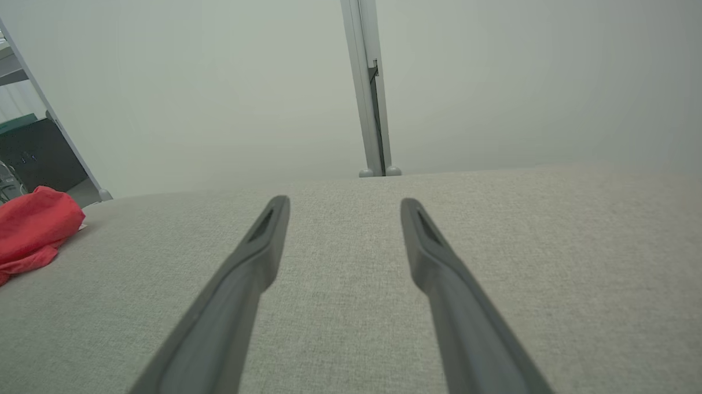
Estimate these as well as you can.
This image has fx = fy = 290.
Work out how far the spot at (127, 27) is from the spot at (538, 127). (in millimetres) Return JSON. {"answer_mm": 989}
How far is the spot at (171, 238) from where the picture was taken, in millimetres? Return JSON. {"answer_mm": 366}
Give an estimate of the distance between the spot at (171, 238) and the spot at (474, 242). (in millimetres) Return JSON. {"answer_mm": 364}
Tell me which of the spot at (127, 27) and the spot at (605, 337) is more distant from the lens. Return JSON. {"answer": "spot at (127, 27)"}
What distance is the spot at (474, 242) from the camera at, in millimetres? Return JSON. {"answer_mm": 271}
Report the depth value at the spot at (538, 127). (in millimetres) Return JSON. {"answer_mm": 608}
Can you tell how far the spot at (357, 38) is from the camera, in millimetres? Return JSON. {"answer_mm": 583}
